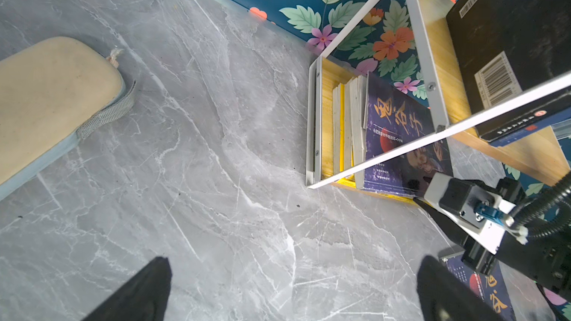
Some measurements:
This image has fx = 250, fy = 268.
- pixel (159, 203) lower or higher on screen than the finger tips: higher
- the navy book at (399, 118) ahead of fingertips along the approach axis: 26.7 cm
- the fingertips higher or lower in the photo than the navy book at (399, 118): lower
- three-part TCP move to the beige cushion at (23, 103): 20.5 cm to the left; 1.7 cm up; 12.0 cm forward
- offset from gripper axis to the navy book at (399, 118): 15.4 cm to the right; 6.5 cm down
